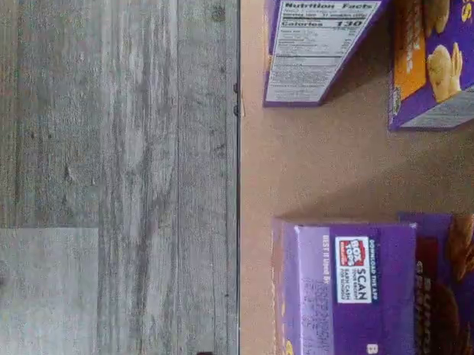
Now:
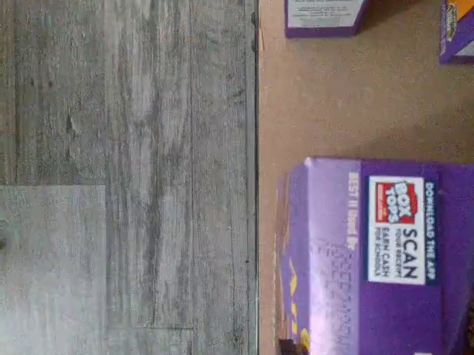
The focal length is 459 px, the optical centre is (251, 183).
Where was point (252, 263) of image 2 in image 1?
[232, 296]
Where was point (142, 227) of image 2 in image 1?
[131, 265]
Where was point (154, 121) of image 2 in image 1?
[144, 170]
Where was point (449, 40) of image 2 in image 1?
[395, 114]
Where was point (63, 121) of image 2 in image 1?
[61, 170]
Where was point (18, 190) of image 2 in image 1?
[17, 232]
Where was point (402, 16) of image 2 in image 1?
[357, 92]
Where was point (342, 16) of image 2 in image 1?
[310, 95]
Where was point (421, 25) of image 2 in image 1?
[373, 100]
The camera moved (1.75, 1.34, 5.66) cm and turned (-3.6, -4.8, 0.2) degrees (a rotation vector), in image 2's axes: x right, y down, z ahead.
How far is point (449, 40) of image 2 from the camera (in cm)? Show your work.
Same point in image 1: (395, 114)
Lens distortion: small
Corrected for the turn = (395, 114) rotated by (3.6, 4.8, -0.2) degrees = (440, 81)
Parallax in y = 81 - 40 = 41 px
Pixels from centre = 81 - 183 = -102 px
Depth = (focal length * move down - pixels from centre * move ahead) / parallax = (459 * 1.34 - (-102) * 5.66) / 41 = (615.06 - (-577.32)) / 41 = 1192.38 / 41 = 29.1 cm
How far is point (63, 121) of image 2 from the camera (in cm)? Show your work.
Same point in image 1: (61, 170)
Lens distortion: small
Corrected for the turn = (61, 170) rotated by (3.6, 4.8, -0.2) degrees = (104, 142)
Parallax in x = 104 - 63 = 41 px
Pixels from centre = 104 - 251 = -147 px
Depth = (focal length * move right - pixels from centre * move ahead) / parallax = (459 * 1.75 - (-147) * 5.66) / 41 = (803.25 - (-832.02)) / 41 = 1635.27 / 41 = 39.9 cm
